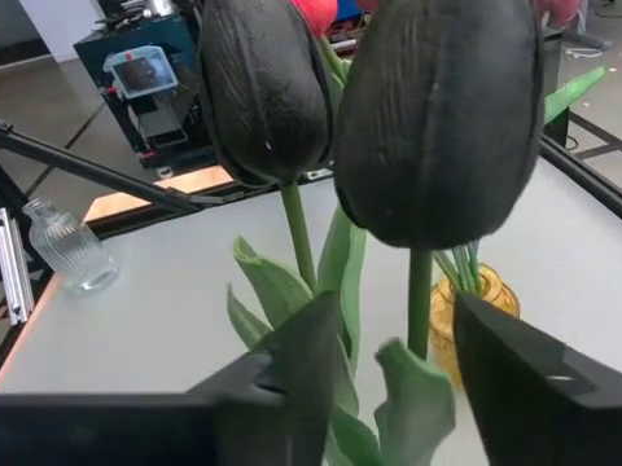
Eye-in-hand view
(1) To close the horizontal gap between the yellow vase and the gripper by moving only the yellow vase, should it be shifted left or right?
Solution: left
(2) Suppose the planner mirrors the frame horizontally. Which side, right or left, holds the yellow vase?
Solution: left
